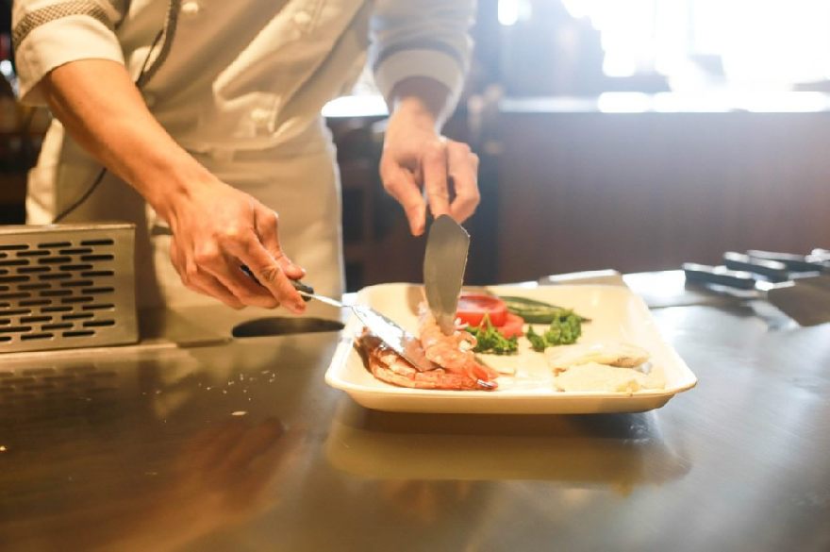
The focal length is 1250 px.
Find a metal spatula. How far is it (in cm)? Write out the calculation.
Location: (445, 270)
Edges: (442, 332), (447, 215)
Size in pixels = √((447 - 442)² + (332 - 215)²) = 117 px
Physical size ≈ 11.8 cm
Distance = focal length × physical size / size in pixels = 1250 × 11.8 / 117 = 126.1 cm
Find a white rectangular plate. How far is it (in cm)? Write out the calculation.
Location: (526, 363)
Edges: (331, 363), (676, 355)
Size in pixels = √((676 - 331)² + (363 - 355)²) = 345 px
Physical size ≈ 31.3 cm
Distance = focal length × physical size / size in pixels = 1250 × 31.3 / 345 = 113.4 cm
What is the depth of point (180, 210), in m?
1.171
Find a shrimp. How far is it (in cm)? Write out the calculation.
Location: (408, 372)
Edges: (358, 350), (494, 388)
Size in pixels = √((494 - 358)² + (388 - 350)²) = 141 px
Physical size ≈ 12.4 cm
Distance = focal length × physical size / size in pixels = 1250 × 12.4 / 141 = 109.9 cm
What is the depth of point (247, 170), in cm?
152.8
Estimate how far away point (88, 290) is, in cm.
125.2
